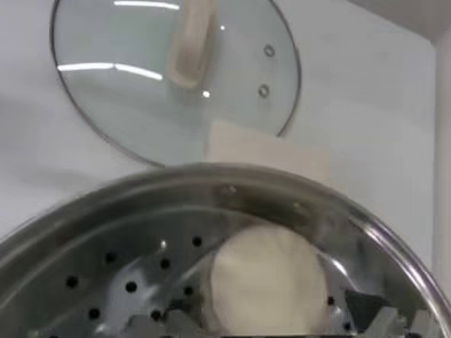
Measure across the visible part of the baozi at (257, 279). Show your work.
Actual span ~ 8.0 cm
Edge pixels: (208, 279), (325, 279)
Span in the image = 325 - 208 = 117 px
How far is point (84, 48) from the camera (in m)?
0.405
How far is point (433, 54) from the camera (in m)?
0.587
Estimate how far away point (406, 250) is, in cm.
24.8
